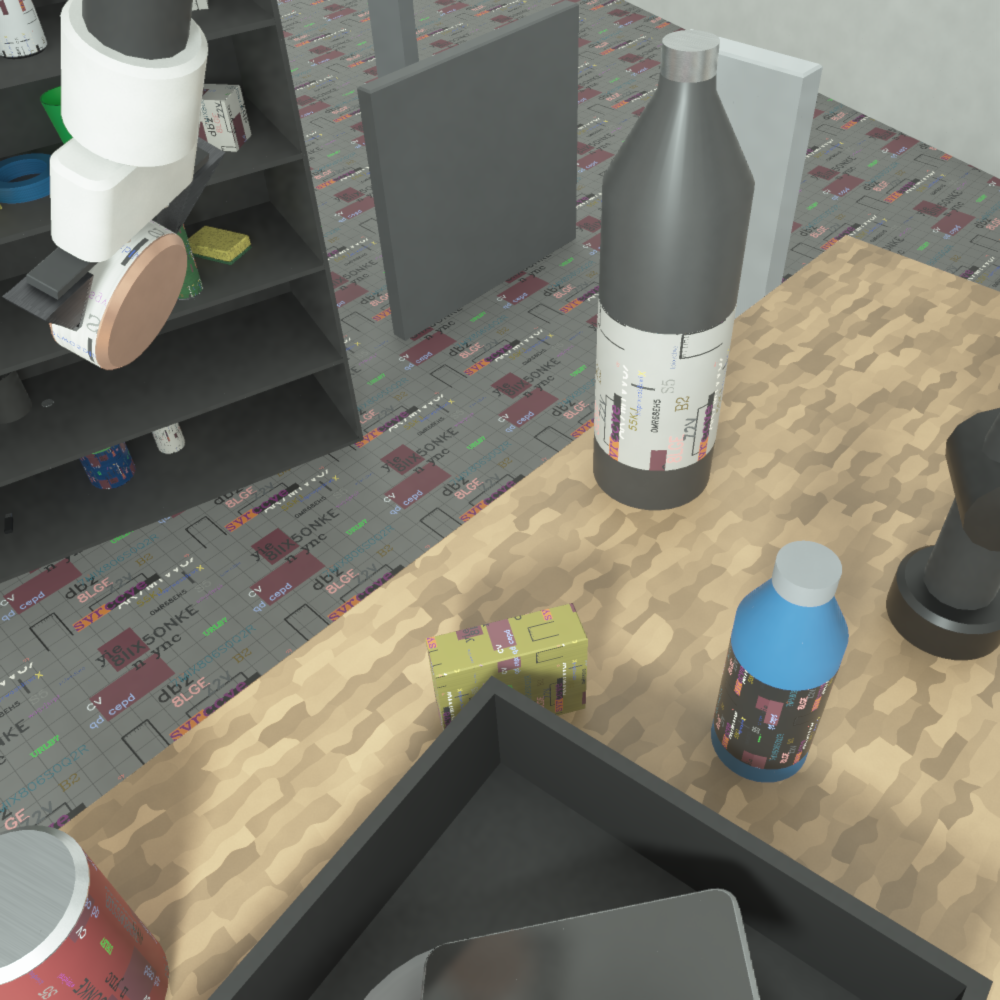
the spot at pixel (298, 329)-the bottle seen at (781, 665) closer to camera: bottle seen at (781, 665)
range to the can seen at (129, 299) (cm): 49.9
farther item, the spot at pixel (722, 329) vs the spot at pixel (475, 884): spot at pixel (722, 329)
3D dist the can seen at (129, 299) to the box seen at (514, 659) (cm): 28.1
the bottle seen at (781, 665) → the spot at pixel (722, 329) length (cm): 22.8
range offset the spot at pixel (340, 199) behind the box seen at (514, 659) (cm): 213.6
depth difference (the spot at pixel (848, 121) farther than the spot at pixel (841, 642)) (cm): 239.0
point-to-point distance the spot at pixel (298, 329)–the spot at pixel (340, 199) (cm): 94.6
